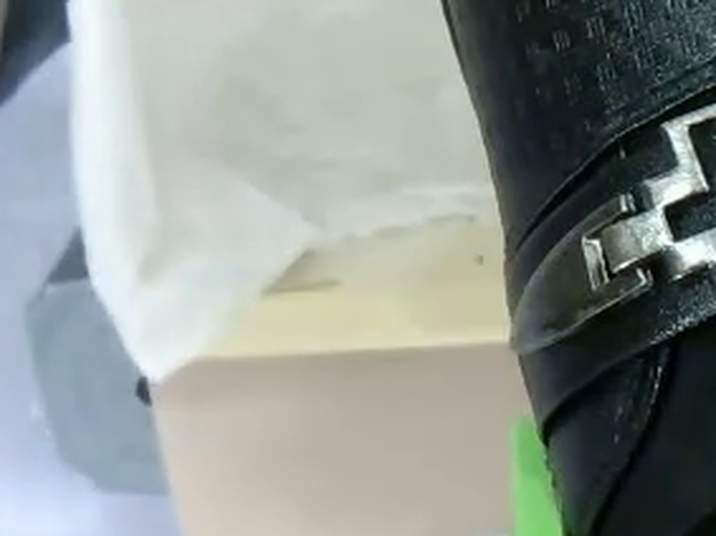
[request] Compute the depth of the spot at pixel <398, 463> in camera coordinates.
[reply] The spot at pixel <398, 463> sits 0.418 m from the camera.
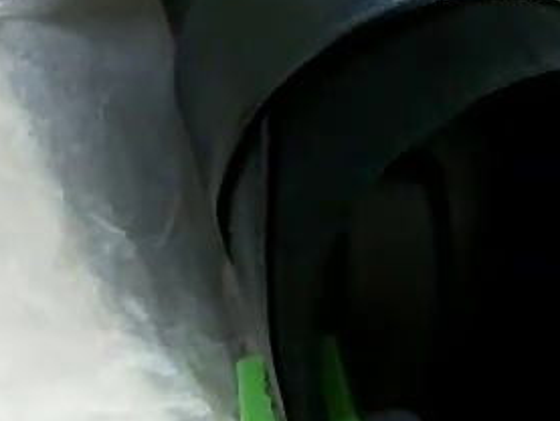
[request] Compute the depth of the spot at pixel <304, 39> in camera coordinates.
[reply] The spot at pixel <304, 39> sits 0.090 m from the camera.
